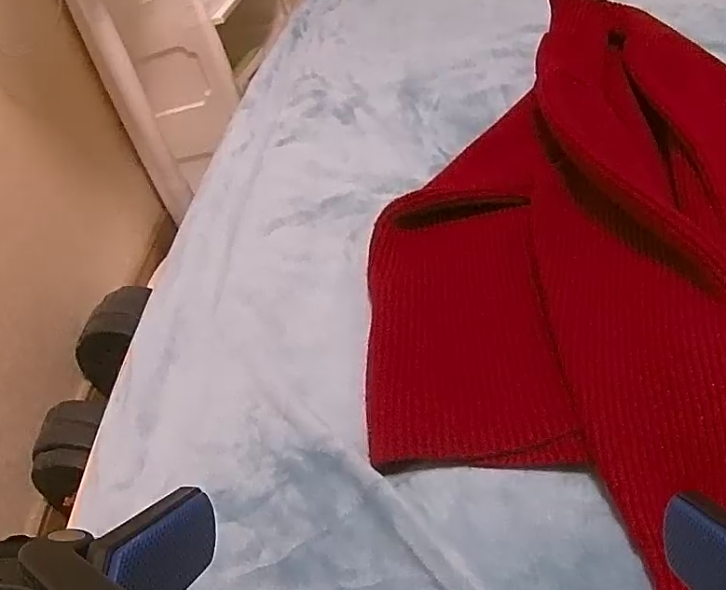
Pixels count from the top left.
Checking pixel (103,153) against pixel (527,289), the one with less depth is pixel (527,289).
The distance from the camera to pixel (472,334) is 47.1 cm.
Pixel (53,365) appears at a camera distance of 106.1 cm.
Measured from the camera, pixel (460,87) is 76.9 cm away.
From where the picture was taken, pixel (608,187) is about 48.0 cm away.
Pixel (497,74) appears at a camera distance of 77.6 cm.
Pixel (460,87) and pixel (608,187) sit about 33.7 cm from each other.
